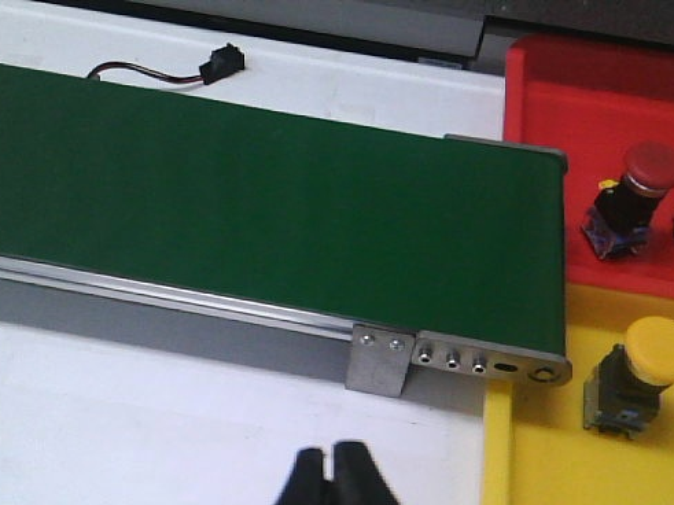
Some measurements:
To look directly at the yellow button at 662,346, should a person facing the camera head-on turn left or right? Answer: left
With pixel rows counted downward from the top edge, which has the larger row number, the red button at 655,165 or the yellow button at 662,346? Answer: the yellow button
